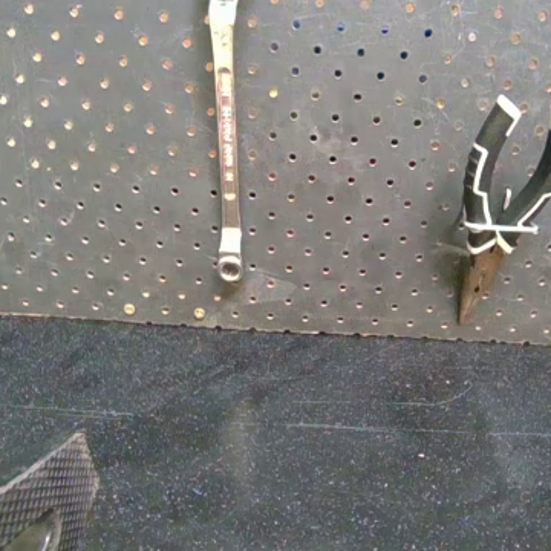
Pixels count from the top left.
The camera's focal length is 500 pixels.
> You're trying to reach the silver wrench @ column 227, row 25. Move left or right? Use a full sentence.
The side of the gripper that the silver wrench @ column 227, row 25 is on is the left.
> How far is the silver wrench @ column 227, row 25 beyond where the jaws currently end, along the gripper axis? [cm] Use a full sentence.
The remaining forward travel before the fingers are even with the silver wrench @ column 227, row 25 is 22.8 centimeters.
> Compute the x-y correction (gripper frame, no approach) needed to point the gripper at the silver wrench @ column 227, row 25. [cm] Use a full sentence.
The in-plane displacement from the gripper axis to the silver wrench @ column 227, row 25 amounts to 5.8 centimeters to the left and 7.9 centimeters up.
